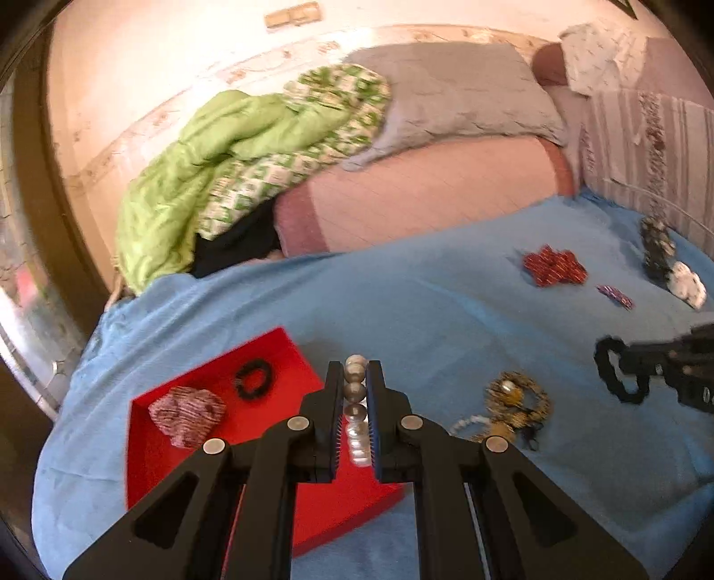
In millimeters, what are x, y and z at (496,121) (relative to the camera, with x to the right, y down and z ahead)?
(345, -431, 500)

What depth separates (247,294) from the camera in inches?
18.92

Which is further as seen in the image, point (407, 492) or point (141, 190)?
point (141, 190)

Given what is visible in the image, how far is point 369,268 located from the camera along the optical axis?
473mm

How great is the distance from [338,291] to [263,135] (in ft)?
1.34

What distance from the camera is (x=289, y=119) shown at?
0.51 metres

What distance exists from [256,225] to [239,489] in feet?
2.00

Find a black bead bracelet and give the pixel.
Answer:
(255, 379)

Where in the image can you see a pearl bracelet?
(356,393)

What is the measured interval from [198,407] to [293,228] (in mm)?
440

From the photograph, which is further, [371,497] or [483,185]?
[483,185]

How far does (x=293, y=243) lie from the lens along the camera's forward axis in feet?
1.97

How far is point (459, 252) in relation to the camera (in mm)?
446

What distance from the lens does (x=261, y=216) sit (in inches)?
23.07

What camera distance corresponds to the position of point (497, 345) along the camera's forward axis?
10.31 inches

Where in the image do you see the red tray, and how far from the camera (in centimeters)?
(260, 421), 24.5 centimeters

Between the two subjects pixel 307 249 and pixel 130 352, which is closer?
pixel 130 352

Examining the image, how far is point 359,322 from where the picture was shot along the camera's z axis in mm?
354

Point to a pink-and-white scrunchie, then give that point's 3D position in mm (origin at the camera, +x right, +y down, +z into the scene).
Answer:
(188, 415), at (-172, 120, 226)

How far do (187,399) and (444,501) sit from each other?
0.28 metres

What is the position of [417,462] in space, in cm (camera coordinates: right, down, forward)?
(1.8, 4.7, 6.7)
